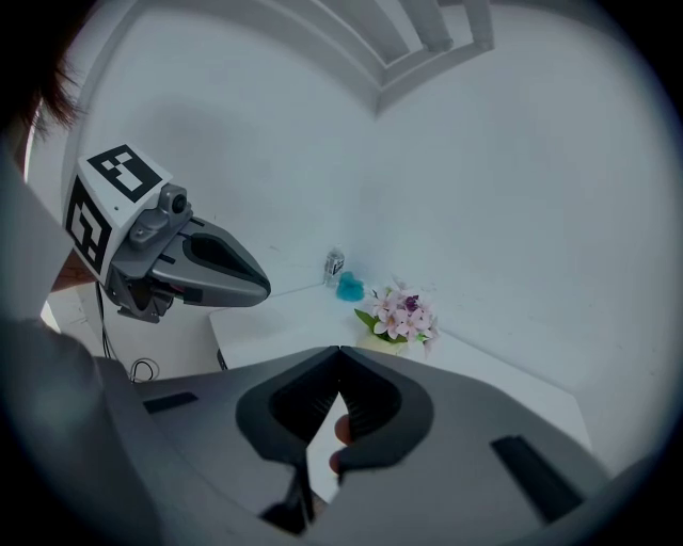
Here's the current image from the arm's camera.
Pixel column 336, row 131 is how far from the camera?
That's 44.6 cm.
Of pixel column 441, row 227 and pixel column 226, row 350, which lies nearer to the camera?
Pixel column 226, row 350 is the nearer one.
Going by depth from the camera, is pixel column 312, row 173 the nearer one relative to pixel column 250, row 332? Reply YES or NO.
NO.
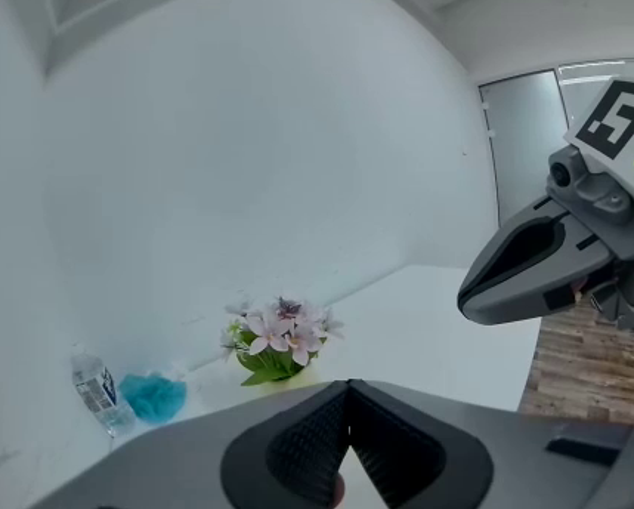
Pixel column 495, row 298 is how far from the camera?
That's 11.0 cm.
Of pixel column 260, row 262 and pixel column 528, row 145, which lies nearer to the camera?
Pixel column 260, row 262 is the nearer one.
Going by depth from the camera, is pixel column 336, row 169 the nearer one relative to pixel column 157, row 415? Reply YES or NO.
NO.
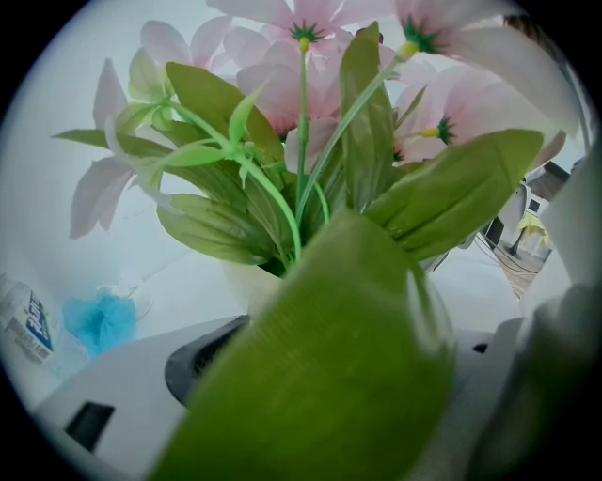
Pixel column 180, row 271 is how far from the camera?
That's 22.9 cm.
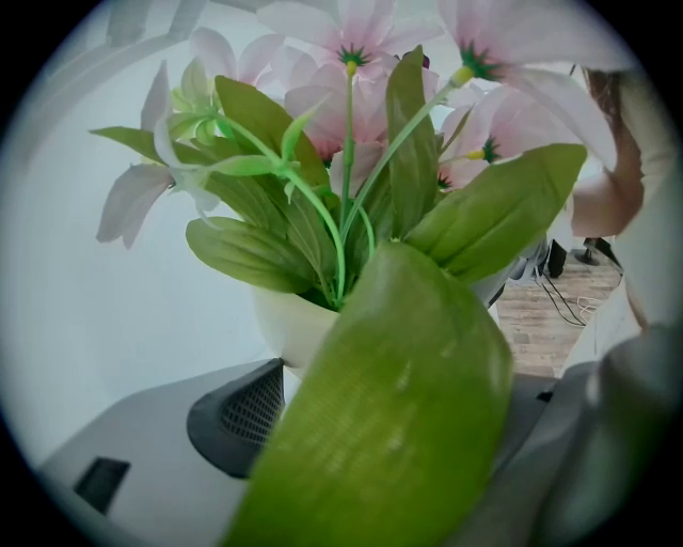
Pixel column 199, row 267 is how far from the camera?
That's 30.1 cm.
